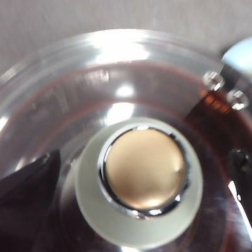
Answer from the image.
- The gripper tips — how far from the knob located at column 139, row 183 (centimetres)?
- 1.4 centimetres
